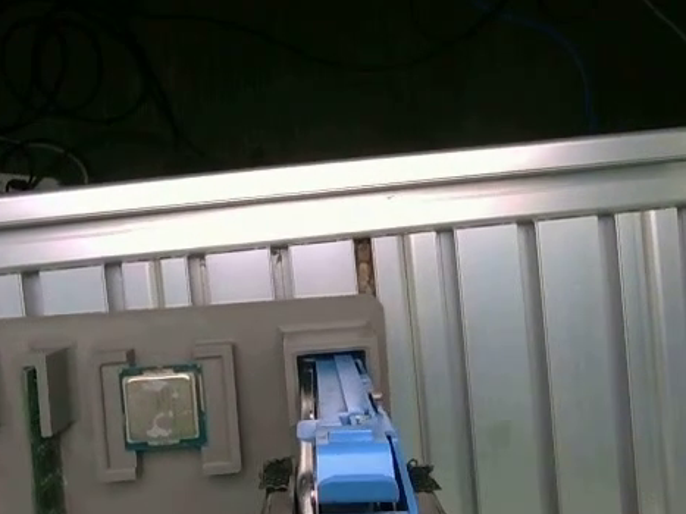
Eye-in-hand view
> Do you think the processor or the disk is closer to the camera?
The disk.
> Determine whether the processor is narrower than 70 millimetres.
Yep.
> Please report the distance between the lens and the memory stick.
255 millimetres.
